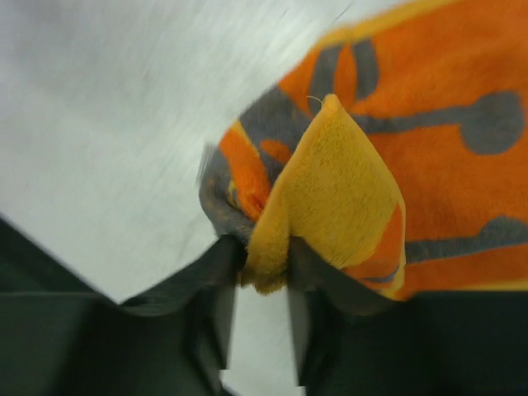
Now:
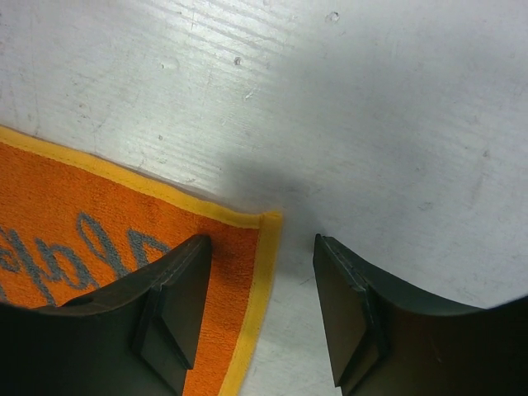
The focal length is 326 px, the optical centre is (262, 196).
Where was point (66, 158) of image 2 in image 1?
out of view
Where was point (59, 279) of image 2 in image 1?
out of view
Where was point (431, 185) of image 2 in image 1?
out of view
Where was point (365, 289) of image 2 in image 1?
on the gripper
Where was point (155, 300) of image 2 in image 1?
on the gripper
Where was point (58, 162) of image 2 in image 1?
out of view
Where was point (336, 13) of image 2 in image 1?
out of view
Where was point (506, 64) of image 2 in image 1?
out of view
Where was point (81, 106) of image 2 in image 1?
out of view
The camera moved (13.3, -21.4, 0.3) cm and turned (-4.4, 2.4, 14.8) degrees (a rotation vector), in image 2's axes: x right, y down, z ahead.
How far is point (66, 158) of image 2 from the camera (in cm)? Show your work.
Same point in image 1: out of view, so can't triangulate
Depth by eye ~ 14.8 cm
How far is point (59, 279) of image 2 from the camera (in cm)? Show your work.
Same point in image 1: out of view, so can't triangulate
Depth by eye ~ 17.2 cm
